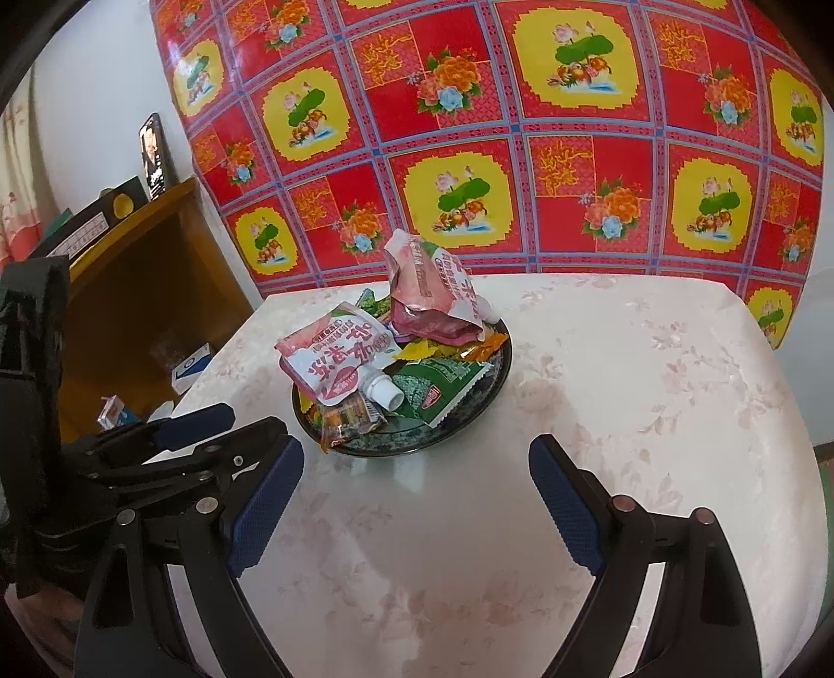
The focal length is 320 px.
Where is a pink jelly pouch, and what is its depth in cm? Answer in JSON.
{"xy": [432, 292], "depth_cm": 17.9}
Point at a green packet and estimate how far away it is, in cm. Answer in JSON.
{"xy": [432, 385], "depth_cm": 18.2}
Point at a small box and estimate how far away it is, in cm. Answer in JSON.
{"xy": [186, 373], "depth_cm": 54.6}
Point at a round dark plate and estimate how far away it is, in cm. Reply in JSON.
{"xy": [401, 436], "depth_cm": 20.4}
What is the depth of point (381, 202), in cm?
33.9
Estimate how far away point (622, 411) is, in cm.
17.6
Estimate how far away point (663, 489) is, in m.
0.129
